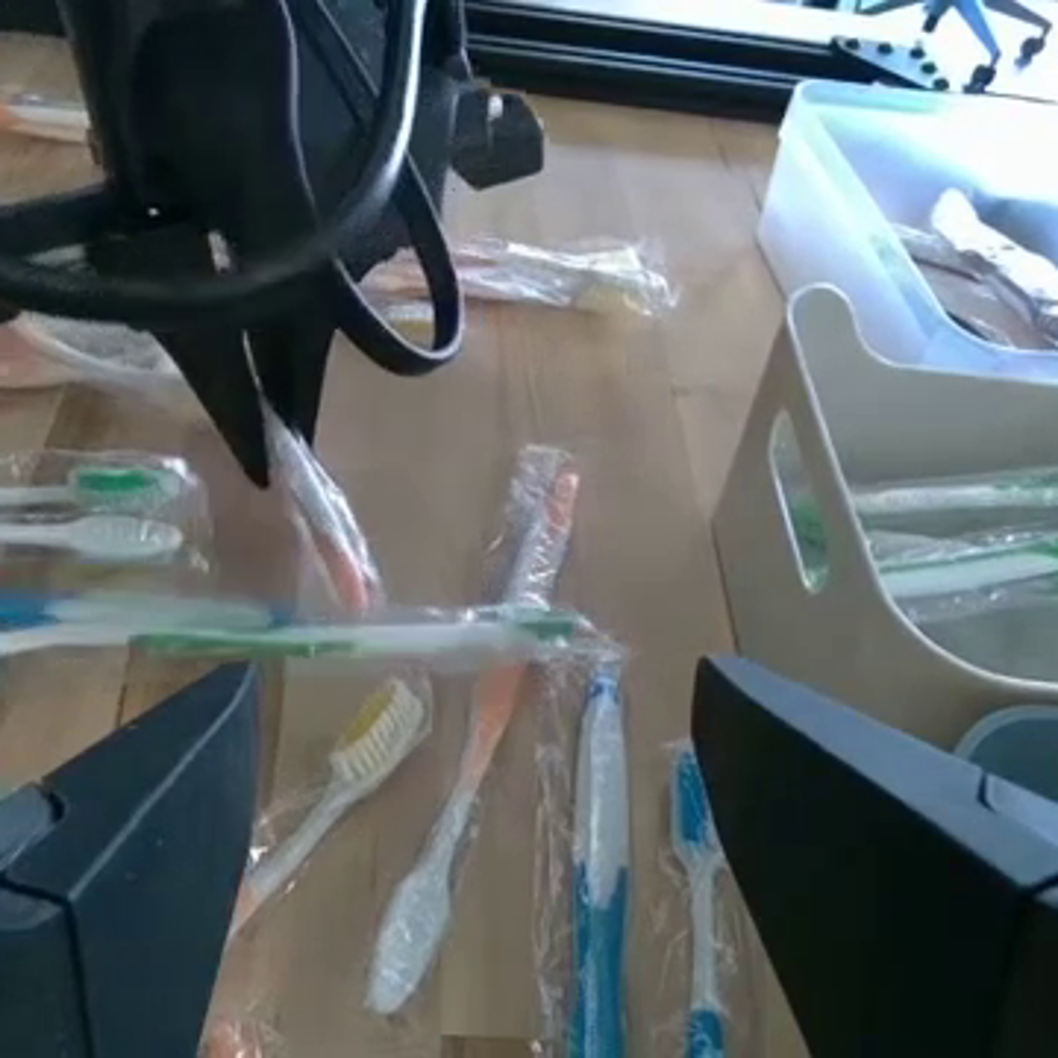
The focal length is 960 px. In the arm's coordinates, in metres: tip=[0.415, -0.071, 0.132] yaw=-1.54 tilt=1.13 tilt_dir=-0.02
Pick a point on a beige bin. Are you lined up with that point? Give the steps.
Beige bin: at (924, 424)
Spot straight below the gripper: (391, 1048)
Error right in the picture ~ 0.164 m
Error up in the picture ~ 0.171 m
Picture right, in the arm's axes = (cos(yaw), sin(yaw)) = (cos(-1.54), sin(-1.54)) = (0.031, -1.000)
Picture up, in the arm's axes = (-sin(yaw), cos(yaw)) = (1.000, 0.031)
Move = error right * picture right + error up * picture up = 0.164 * (0.031, -1.000) + 0.171 * (1.000, 0.031) = (0.176, -0.159) m
Goal = tip + move = (0.415, -0.071) + (0.176, -0.159) = (0.591, -0.230) m
Distance to move = sqrt(0.176**2 + (-0.159)**2) = 0.237 m
Lined up (within 0.02 m)? 0.237 >= 0.02, so no
